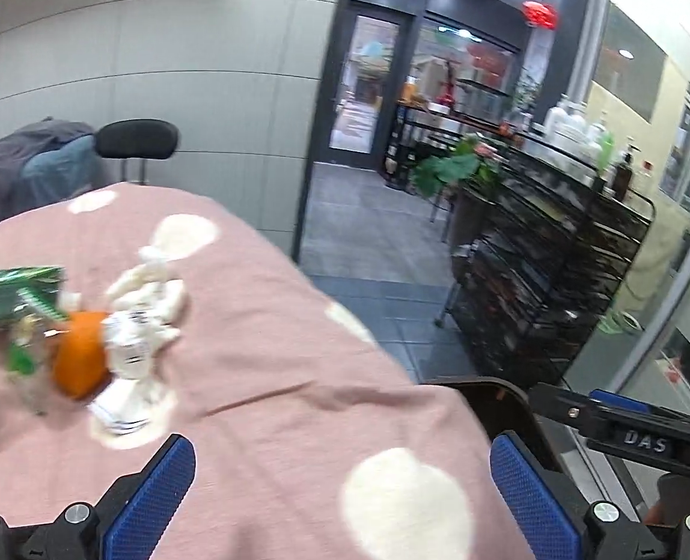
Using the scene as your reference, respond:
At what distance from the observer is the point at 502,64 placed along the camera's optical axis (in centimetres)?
398.4

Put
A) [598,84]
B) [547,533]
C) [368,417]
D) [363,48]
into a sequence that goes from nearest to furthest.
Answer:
[547,533], [368,417], [598,84], [363,48]

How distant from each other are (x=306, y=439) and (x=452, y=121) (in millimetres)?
4630

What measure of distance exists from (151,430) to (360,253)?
2222 mm

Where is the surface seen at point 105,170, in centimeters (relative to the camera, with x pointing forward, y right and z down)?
(108.0, -84.5, -42.2)

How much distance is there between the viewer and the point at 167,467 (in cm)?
8.2

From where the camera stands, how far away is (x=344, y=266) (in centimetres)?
218.7

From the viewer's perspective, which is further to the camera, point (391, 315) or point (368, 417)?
point (391, 315)

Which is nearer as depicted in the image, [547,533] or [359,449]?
[547,533]

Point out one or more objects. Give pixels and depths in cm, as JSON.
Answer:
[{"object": "pink spotted blanket", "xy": [295, 386], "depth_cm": 19.8}]

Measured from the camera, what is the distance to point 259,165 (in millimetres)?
1283

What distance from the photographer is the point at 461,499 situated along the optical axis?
16.0 centimetres

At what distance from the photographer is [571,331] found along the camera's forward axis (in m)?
1.089

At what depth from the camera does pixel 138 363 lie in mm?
214

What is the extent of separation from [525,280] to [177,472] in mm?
1209

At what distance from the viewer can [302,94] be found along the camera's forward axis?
1.173 m

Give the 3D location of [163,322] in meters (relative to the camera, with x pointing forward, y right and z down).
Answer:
(0.266, -0.143, 0.030)

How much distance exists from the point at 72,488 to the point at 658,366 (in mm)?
1445
